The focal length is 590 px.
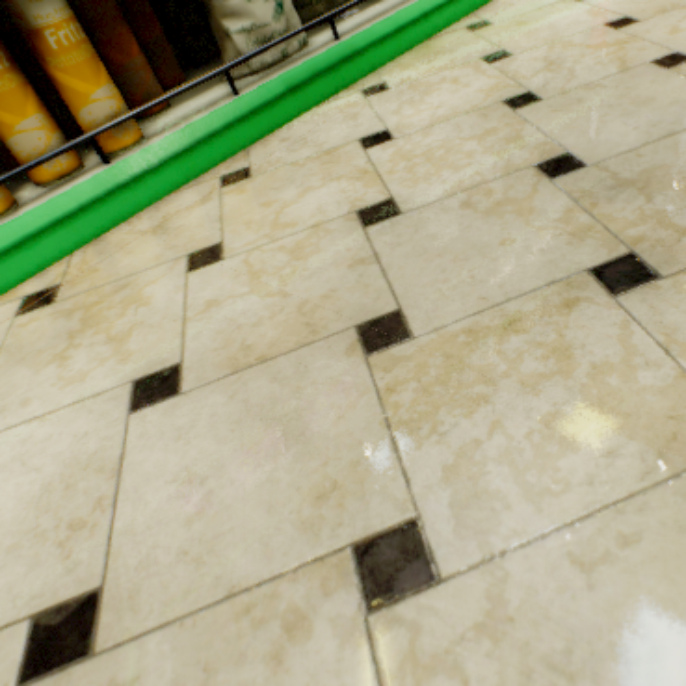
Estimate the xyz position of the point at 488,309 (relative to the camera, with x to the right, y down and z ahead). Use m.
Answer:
(0.26, -0.06, 1.03)

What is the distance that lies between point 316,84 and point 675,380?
5.65 feet

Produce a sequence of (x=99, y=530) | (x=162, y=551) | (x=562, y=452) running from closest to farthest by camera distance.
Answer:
1. (x=562, y=452)
2. (x=162, y=551)
3. (x=99, y=530)

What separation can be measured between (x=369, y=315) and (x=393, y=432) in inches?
11.7

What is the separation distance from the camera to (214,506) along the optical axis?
3.04ft

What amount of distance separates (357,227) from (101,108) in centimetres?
88

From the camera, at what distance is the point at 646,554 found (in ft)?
2.10

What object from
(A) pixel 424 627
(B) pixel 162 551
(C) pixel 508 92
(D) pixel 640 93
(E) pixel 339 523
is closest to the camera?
(A) pixel 424 627

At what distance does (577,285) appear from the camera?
100 cm

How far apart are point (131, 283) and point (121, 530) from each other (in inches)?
29.2

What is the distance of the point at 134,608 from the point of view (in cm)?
85

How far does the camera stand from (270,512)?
0.88 meters

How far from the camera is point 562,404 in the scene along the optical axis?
828 mm

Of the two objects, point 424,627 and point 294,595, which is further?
point 294,595

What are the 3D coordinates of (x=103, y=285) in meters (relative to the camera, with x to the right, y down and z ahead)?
(-0.57, -0.15, 1.58)

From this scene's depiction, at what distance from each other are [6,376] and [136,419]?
1.41 ft

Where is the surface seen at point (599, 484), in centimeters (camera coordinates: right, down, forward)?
(33, 18, 72)

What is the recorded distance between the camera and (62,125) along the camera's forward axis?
206 centimetres

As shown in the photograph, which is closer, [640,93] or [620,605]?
[620,605]

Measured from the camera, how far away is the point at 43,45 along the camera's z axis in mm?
1651

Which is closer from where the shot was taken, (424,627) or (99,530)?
(424,627)

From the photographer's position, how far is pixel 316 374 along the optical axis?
1.06 meters

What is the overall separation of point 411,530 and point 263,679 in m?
0.23
